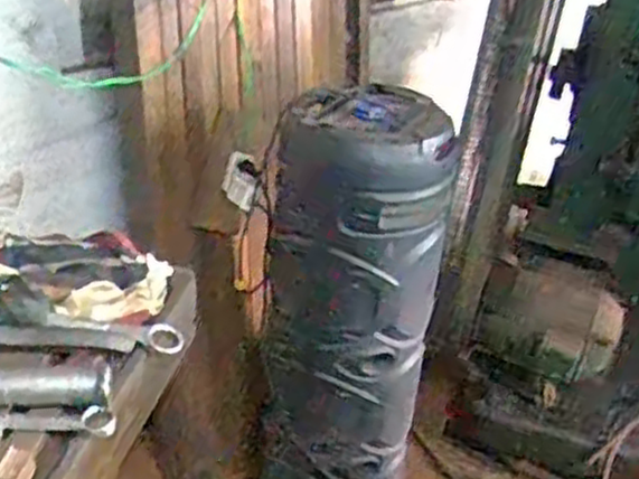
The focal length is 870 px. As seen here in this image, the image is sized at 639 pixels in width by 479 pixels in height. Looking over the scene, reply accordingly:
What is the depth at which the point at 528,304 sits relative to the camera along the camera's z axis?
1.870 metres

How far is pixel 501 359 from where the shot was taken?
1.926m

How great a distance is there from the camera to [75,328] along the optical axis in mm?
730

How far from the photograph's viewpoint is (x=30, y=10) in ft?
5.057

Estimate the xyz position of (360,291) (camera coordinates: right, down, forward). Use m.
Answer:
(0.065, 0.085, 1.434)

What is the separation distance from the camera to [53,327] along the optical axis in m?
0.729

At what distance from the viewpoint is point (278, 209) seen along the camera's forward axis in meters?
1.402

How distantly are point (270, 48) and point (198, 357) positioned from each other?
1.950 ft

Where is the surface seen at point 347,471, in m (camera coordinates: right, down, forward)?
(0.050, 0.426, 1.610)

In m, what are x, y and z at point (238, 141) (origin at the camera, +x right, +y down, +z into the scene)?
(-0.146, -0.177, 1.570)

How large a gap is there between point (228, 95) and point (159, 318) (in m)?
0.810

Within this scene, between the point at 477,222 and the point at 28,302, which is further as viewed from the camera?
the point at 477,222

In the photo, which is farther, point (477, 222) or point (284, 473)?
point (477, 222)

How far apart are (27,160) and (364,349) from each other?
0.736m

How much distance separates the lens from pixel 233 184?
63.42 inches

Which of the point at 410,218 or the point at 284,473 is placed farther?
the point at 284,473

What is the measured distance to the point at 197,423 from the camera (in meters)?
1.623

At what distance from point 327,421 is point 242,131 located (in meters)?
0.545

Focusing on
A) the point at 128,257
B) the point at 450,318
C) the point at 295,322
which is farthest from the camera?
the point at 450,318

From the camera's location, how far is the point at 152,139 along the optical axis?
1.614 m

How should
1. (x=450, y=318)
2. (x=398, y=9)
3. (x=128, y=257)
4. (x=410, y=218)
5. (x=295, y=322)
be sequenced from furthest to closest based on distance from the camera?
(x=398, y=9)
(x=450, y=318)
(x=295, y=322)
(x=410, y=218)
(x=128, y=257)

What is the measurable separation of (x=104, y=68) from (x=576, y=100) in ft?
3.591

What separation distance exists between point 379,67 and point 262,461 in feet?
3.740
